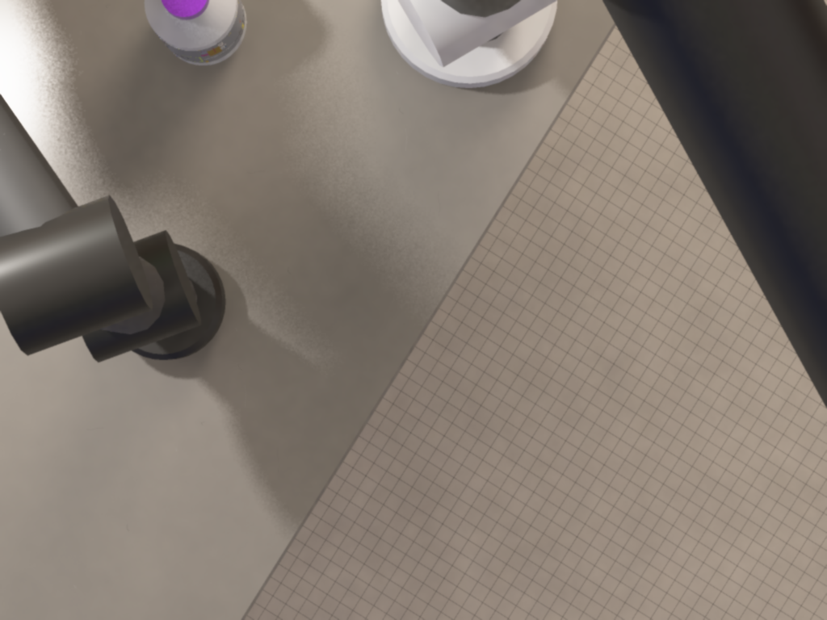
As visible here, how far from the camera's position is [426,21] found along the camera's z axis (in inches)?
51.71

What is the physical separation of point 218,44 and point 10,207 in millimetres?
390

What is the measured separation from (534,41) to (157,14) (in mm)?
253

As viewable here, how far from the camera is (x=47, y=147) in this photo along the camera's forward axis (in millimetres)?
1506

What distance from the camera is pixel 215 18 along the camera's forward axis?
1.405 m

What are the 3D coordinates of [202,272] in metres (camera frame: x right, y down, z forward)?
(-0.141, -0.025, 1.470)

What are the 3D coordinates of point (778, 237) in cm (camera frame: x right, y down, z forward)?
(13.2, -2.6, 79.9)

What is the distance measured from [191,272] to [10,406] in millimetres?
160

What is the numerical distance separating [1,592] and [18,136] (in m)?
0.499

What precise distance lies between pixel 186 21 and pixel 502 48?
0.217 m

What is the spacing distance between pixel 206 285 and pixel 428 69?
8.15 inches

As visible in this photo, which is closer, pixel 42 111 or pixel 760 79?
pixel 760 79

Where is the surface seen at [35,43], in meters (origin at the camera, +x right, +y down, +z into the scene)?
(-0.258, -0.182, 1.507)

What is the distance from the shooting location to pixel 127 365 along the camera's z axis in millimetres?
1504

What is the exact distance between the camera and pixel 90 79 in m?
1.506

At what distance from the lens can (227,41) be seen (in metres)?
1.451

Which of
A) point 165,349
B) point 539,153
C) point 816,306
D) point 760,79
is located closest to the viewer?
point 760,79

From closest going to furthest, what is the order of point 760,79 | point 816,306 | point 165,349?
point 760,79 → point 816,306 → point 165,349

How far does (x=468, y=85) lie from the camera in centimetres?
149.0

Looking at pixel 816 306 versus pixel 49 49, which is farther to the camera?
pixel 49 49

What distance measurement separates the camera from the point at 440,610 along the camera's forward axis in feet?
7.216

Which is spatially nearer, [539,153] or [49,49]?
[49,49]

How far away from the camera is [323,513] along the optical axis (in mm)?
2201
